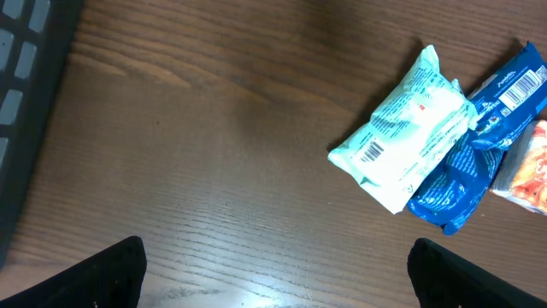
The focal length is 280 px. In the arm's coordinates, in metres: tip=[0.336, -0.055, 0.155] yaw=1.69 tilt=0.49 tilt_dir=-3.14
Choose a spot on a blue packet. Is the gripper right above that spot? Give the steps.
Blue packet: pixel (509, 97)
Spot straight below the gripper: (264, 196)
Error right in the picture ≈ 0.212 m
Error up in the picture ≈ 0.088 m
Picture right, in the arm's axes = (cos(yaw), sin(yaw)) = (cos(1.69), sin(1.69)) = (-0.119, 0.993)
Picture up, in the arm's axes = (-sin(yaw), cos(yaw)) = (-0.993, -0.119)
Move = error right × picture right + error up × picture up = 0.212 × (-0.119, 0.993) + 0.088 × (-0.993, -0.119) = (-0.113, 0.200) m
Target = tip + move = (0.336, -0.055) + (-0.113, 0.200) = (0.223, 0.145) m
Length of the move = √((-0.113)² + 0.200²) = 0.230 m
Lined up (within 0.02 m)? 0.230 ≥ 0.02, so no
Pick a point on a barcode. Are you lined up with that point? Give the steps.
Barcode: pixel (528, 82)
Spot straight below the gripper: (264, 196)
Error right in the picture ≈ 0.228 m
Error up in the picture ≈ 0.102 m
Picture right, in the arm's axes = (cos(yaw), sin(yaw)) = (cos(1.69), sin(1.69)) = (-0.119, 0.993)
Picture up, in the arm's axes = (-sin(yaw), cos(yaw)) = (-0.993, -0.119)
Move = error right × picture right + error up × picture up = 0.228 × (-0.119, 0.993) + 0.102 × (-0.993, -0.119) = (-0.128, 0.214) m
Target = tip + move = (0.336, -0.055) + (-0.128, 0.214) = (0.208, 0.159) m
Length of the move = √((-0.128)² + 0.214²) = 0.249 m
Lined up (within 0.02 m)? 0.249 ≥ 0.02, so no
